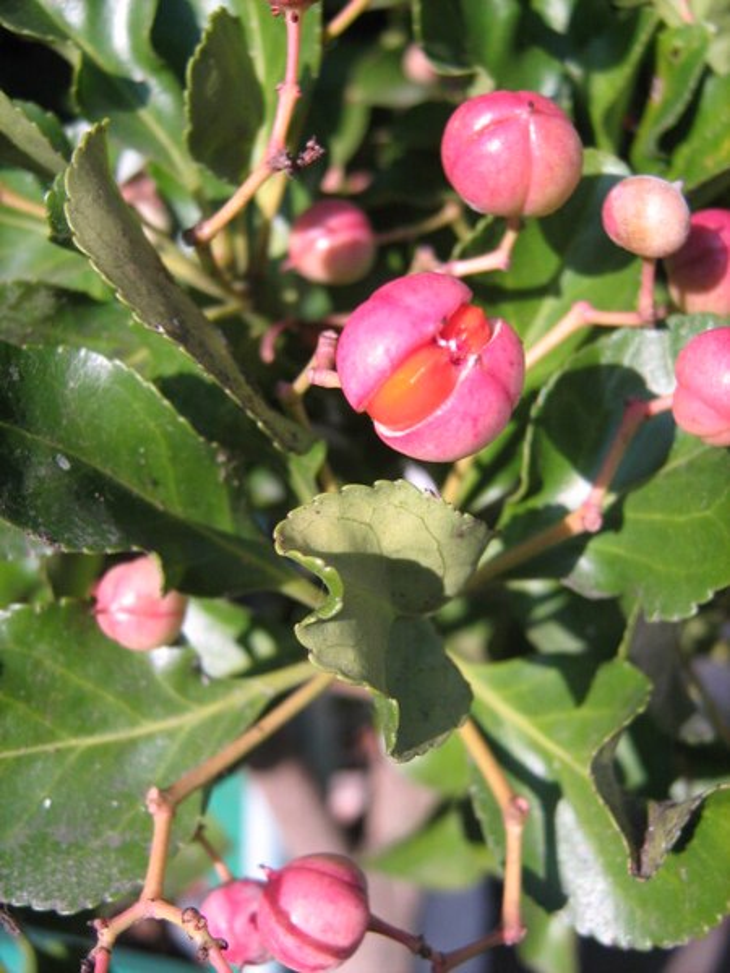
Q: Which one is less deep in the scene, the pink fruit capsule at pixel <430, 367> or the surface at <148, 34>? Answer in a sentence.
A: Weighing the pink fruit capsule at pixel <430, 367> against the surface at <148, 34> for camera distance, the nearer is the pink fruit capsule at pixel <430, 367>.
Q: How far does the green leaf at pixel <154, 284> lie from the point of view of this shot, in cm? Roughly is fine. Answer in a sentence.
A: The camera sees the green leaf at pixel <154, 284> at a depth of 11cm.
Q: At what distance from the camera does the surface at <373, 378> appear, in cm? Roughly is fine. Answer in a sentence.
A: Seen from the camera, the surface at <373, 378> lies at a depth of 10cm.
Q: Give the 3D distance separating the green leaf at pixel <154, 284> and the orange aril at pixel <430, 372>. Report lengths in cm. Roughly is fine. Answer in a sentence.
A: The distance from the green leaf at pixel <154, 284> to the orange aril at pixel <430, 372> is 2cm.
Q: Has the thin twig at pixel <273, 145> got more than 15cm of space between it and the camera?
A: no
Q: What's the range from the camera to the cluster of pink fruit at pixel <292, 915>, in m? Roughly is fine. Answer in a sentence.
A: The depth of the cluster of pink fruit at pixel <292, 915> is 0.11m.
